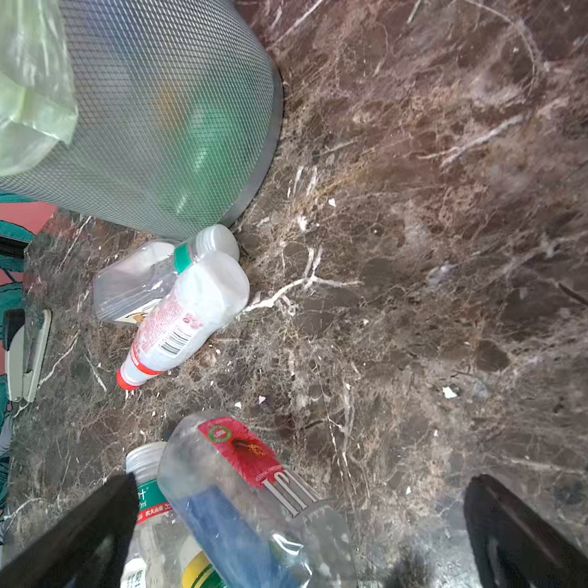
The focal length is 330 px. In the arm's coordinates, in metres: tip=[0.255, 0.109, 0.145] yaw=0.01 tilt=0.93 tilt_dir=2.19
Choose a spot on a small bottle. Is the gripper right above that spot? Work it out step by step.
Small bottle: at (134, 282)
Spot straight below the gripper: (429, 441)
Gap right in the image ≈ -0.254 m
Gap up in the image ≈ 0.127 m
Image right, in the arm's axes = (cos(yaw), sin(yaw)) = (cos(0.01), sin(0.01)) = (1.000, 0.010)
Image up, in the arm's axes = (-sin(yaw), cos(yaw)) = (-0.010, 1.000)
Move = gap right × image right + gap up × image up = -0.254 × (1.000, 0.010) + 0.127 × (-0.010, 1.000) = (-0.255, 0.124) m
New position = tip + move = (0.255, 0.109) + (-0.255, 0.124) = (0.000, 0.233) m
Distance to move = √((-0.255)² + 0.124²) = 0.284 m
Lined up (within 0.02 m)? 0.284 ≥ 0.02, so no
